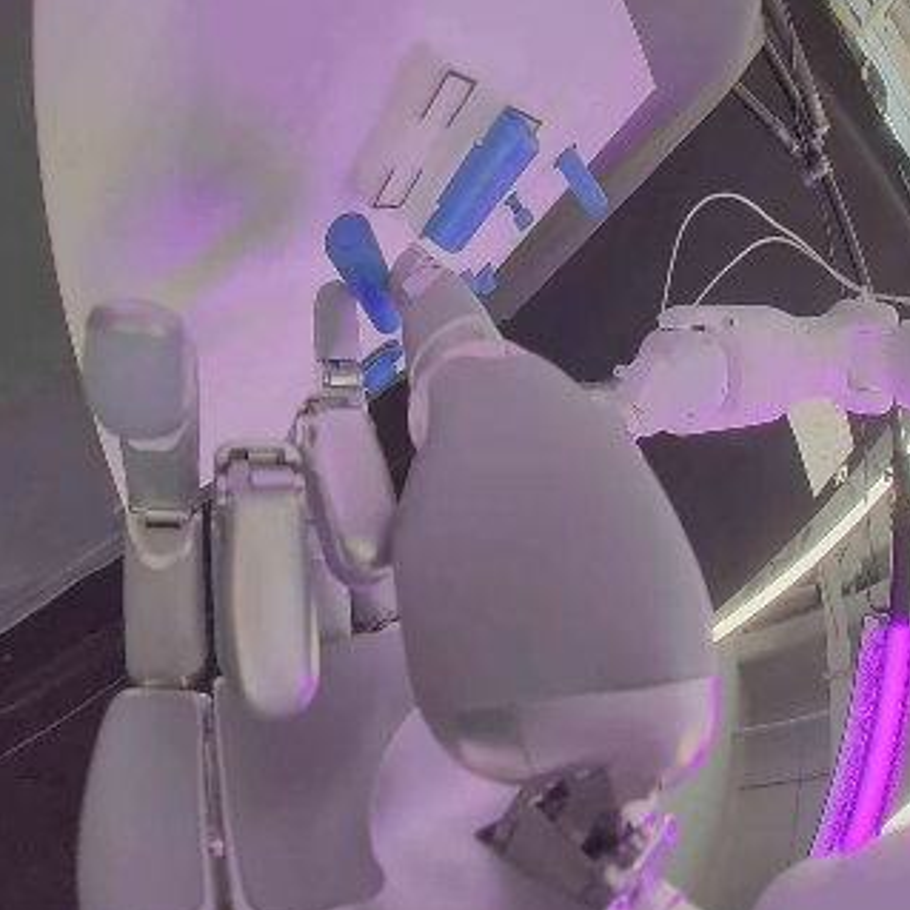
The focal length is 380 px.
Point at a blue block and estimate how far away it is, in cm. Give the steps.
Position in the image: (489, 172)
Endpoints: (434, 242), (527, 123)
Apparent size = sqrt((527 - 434)**2 + (242 - 123)**2) = 151 px
Actual size ~ 5.9 cm
Distance = focal length * actual size / apparent size = 380 * 5.9 / 151 = 14.8 cm
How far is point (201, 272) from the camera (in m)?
0.121
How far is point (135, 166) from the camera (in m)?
0.075
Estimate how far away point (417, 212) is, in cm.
16.0
